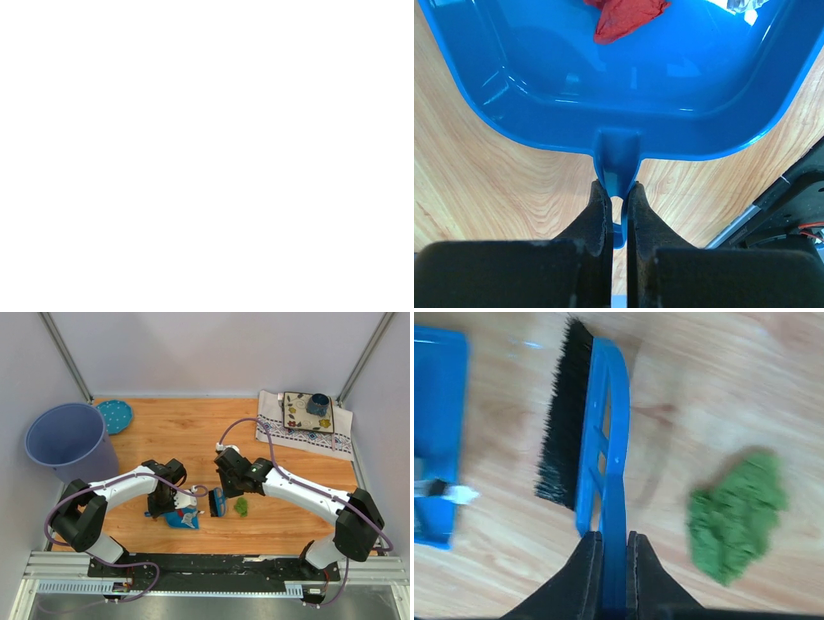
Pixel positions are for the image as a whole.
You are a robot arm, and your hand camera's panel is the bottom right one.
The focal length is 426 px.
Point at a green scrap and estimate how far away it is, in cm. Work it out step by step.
Location: (737, 517)
Edge pixels: (689, 552), (782, 487)
Size in pixels = √((782 − 689)² + (552 − 487)²) = 113 px
Real size ≈ 6.1 cm
Distance = focal length × real size ÷ size in pixels = 426 × 6.1 ÷ 113 = 23.0 cm
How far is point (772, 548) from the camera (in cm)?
24.7
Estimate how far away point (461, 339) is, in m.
0.228
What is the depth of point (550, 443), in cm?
24.0
